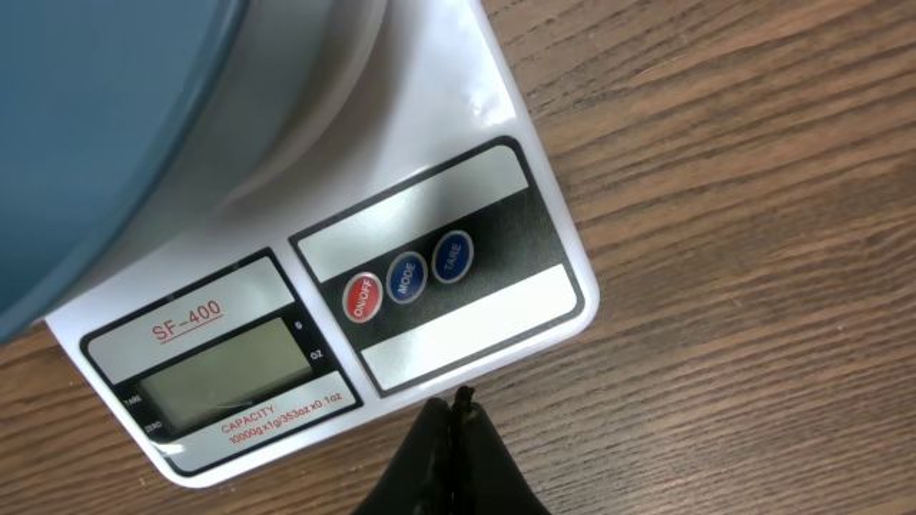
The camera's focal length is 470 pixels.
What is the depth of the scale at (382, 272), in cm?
13.8
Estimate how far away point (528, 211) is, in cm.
12.6
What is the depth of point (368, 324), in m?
0.136
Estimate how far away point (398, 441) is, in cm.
16.1
